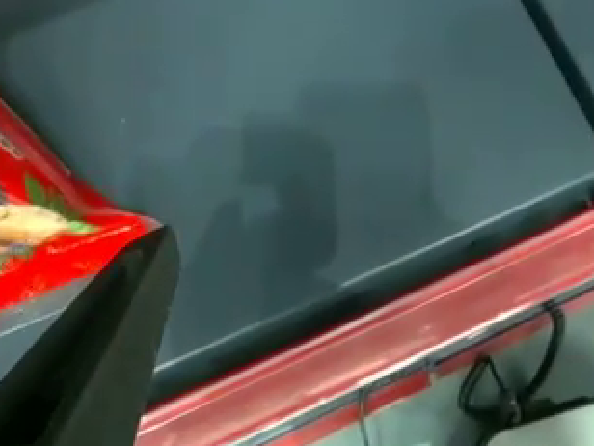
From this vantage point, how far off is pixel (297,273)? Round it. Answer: It's roughly 21 cm from the lens.
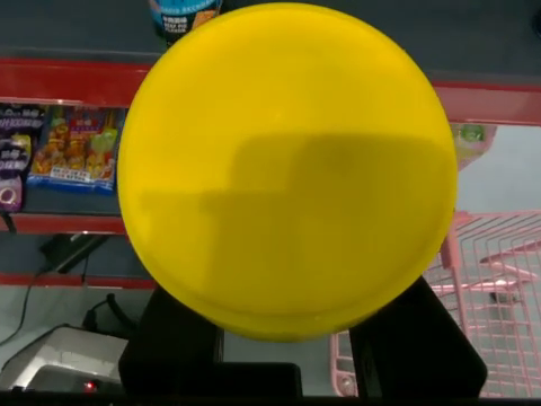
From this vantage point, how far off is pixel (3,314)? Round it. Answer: It's roughly 106 cm from the lens.
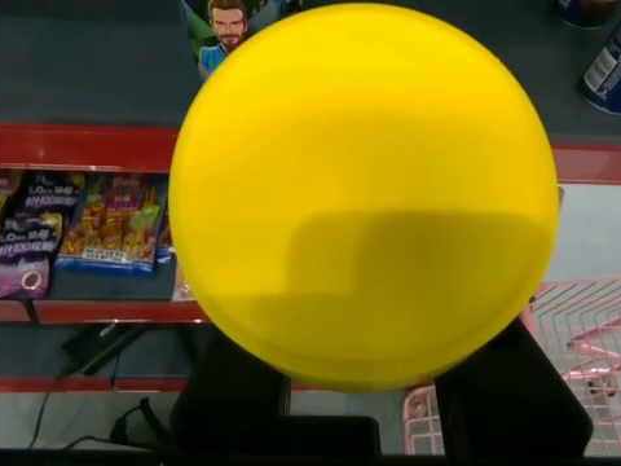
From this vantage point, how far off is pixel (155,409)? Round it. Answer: It's roughly 110 cm from the lens.
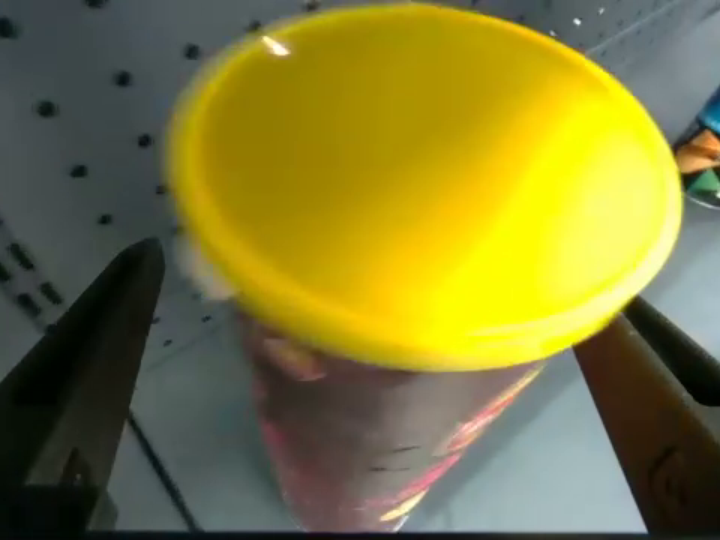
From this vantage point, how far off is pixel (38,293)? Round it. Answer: It's roughly 21 cm from the lens.
